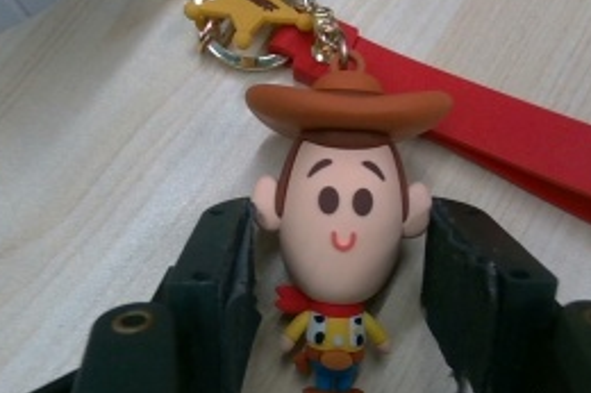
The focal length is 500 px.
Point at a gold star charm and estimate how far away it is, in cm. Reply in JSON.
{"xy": [246, 5], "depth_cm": 11.5}
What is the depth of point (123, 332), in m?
0.063
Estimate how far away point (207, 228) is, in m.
0.085
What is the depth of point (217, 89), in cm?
12.0
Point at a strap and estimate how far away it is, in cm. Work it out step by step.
Position in the image: (560, 162)
Opposite edges: (507, 179), (543, 107)
Span in pixels = sqrt((543 - 507)^2 + (179 - 107)^2) = 80 px
Real span ≈ 1.8 cm
Distance from the camera = focal length * real span / span in pixels = 500 * 1.8 / 80 = 11.2 cm
